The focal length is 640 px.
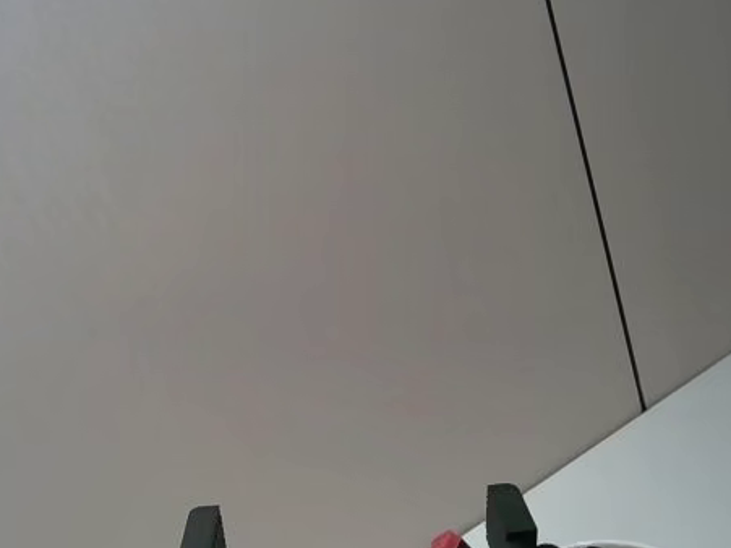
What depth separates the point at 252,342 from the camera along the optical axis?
0.379 meters

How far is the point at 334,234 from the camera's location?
0.396 metres

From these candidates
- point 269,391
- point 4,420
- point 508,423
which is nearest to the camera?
point 4,420

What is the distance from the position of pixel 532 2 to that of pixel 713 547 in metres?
0.367

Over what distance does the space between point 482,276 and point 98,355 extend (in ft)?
0.837

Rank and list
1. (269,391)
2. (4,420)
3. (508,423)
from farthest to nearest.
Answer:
(508,423) → (269,391) → (4,420)

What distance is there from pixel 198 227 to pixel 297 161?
7.1 cm

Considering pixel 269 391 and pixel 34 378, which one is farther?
pixel 269 391

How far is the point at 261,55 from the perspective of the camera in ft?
1.201

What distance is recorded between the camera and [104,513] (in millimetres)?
348

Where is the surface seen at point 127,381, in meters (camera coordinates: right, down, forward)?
(-0.133, 0.060, 0.348)

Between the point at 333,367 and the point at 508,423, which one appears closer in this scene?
the point at 333,367

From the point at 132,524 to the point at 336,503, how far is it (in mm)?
130

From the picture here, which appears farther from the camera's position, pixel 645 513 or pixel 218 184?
pixel 645 513

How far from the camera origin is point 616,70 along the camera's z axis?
482 mm

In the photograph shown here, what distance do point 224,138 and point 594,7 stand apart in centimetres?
28.6

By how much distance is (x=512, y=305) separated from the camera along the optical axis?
1.520 ft

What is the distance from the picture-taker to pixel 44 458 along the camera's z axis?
0.331 m

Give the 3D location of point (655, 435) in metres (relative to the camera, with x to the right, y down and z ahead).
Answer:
(0.223, 0.125, 0.498)

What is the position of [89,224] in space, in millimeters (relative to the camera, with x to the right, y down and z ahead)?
(-146, -26, 332)

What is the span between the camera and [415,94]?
1.350 ft

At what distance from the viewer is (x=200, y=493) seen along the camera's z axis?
14.68 inches

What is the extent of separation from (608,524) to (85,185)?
0.389 metres
